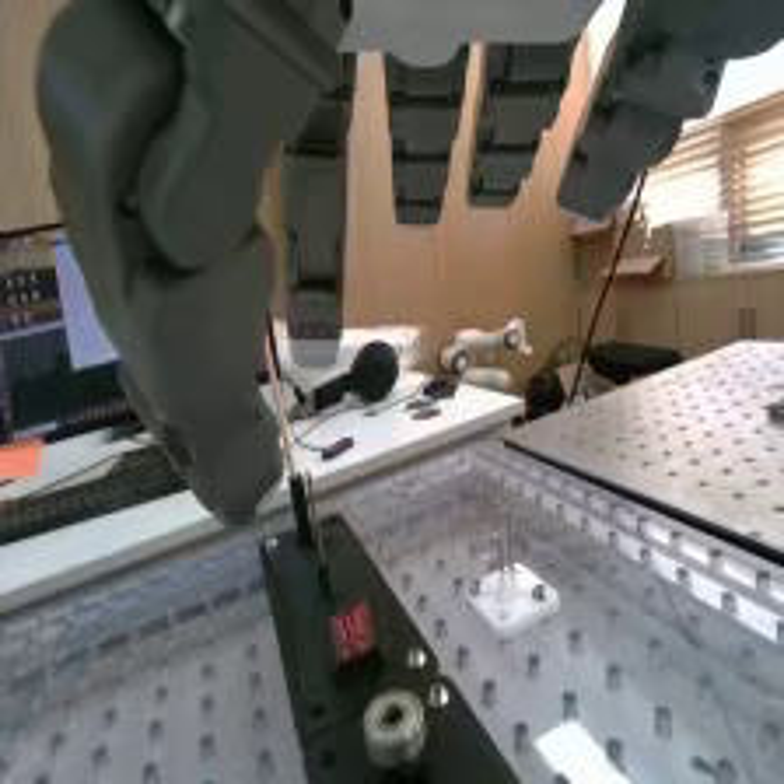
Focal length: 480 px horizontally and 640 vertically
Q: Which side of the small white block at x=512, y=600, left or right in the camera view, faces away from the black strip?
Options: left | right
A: left
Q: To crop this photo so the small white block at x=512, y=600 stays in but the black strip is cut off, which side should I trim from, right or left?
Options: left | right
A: right
